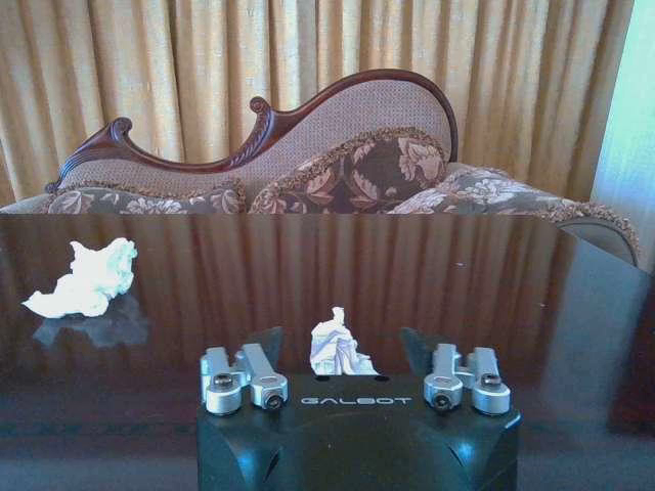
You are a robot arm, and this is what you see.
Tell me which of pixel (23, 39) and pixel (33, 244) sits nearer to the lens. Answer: Pixel (33, 244), by the look of it.
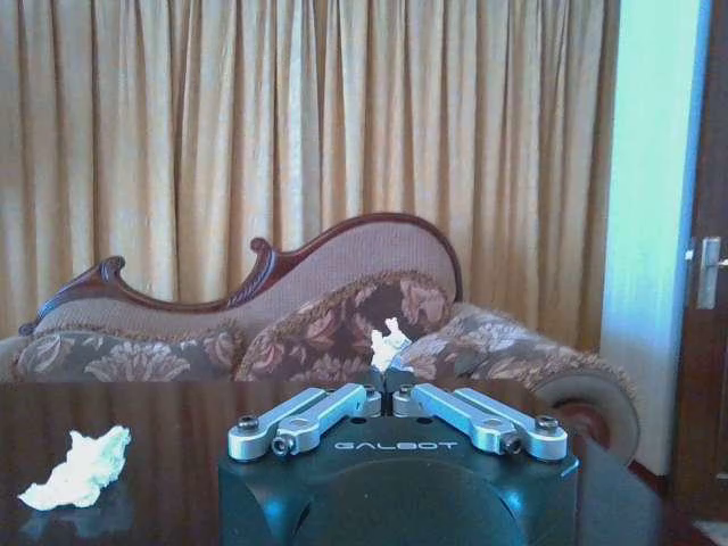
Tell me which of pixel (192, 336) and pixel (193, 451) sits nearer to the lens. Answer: Pixel (193, 451), by the look of it.
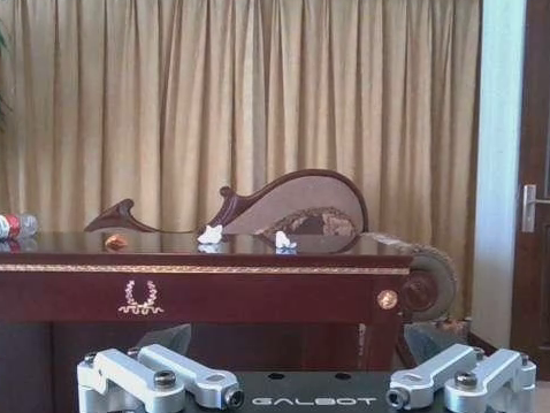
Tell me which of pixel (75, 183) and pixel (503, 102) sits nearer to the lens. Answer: Pixel (503, 102), by the look of it.
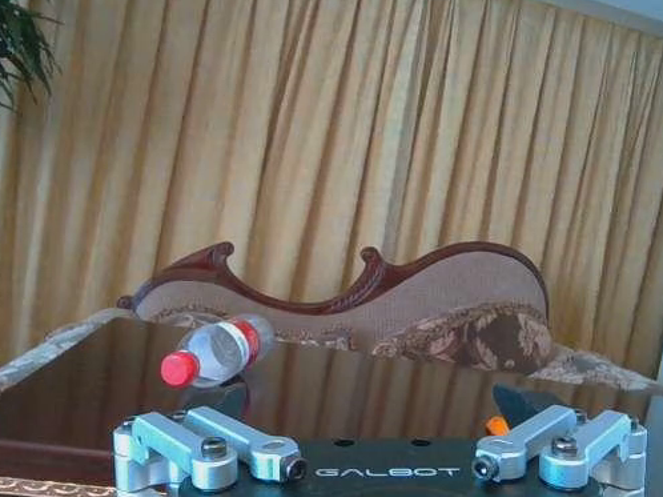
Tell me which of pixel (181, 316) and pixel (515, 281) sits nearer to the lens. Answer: Pixel (181, 316), by the look of it.
